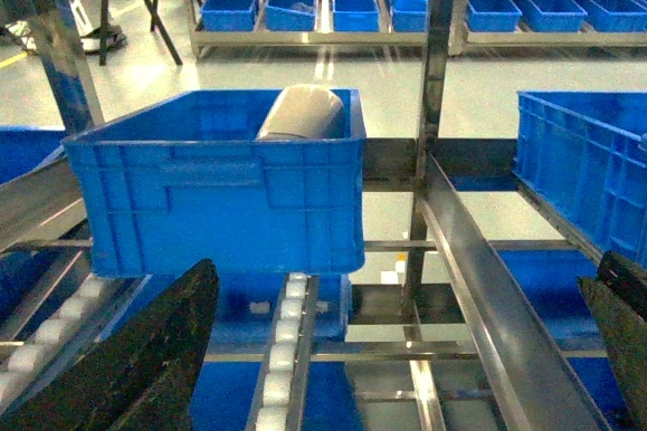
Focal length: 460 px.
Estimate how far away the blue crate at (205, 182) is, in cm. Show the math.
Physical span ≈ 30.0 cm
Edges: (79, 185), (362, 180)
Span in pixels = √((362 − 79)² + (185 − 180)²) = 283 px
Depth = focal length × physical span ÷ span in pixels = 460 × 30.0 ÷ 283 = 48.8 cm
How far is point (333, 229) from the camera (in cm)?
50.9
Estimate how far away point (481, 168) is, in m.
0.919
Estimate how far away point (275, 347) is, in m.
0.434
